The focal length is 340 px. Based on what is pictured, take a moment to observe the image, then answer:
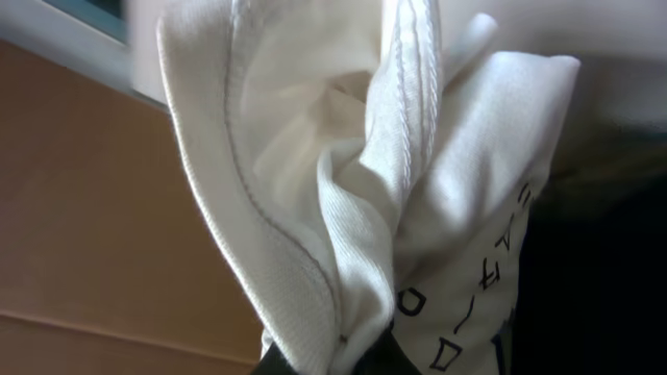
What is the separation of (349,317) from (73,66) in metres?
0.384

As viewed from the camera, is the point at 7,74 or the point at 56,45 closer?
the point at 7,74

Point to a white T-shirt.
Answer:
(344, 177)

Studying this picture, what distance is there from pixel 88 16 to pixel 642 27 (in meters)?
0.429

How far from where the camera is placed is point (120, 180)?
318 millimetres

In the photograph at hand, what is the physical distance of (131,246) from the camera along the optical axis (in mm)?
308

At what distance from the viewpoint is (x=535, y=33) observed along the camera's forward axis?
0.189m

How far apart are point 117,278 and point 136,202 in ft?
0.233

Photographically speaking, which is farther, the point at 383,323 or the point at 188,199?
the point at 188,199

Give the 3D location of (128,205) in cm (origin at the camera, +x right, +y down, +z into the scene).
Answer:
(-19.6, 1.7, 31.6)

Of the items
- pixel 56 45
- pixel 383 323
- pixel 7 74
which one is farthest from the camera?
pixel 56 45

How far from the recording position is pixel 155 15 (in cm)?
27.4

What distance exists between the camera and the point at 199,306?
1.065ft

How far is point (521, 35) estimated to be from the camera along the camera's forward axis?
19.1cm

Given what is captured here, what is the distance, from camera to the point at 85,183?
0.990 ft

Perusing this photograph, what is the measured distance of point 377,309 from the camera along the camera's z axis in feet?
0.238

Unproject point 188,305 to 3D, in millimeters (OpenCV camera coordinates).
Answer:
(-140, 112, 319)

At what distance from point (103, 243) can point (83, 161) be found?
0.253ft
